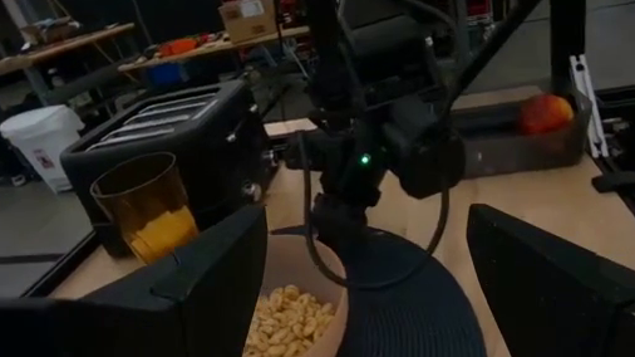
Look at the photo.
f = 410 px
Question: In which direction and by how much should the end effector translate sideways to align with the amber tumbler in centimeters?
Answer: Left 21.7 centimeters.

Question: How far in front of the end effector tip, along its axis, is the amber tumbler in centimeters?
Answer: 28.3 centimeters.

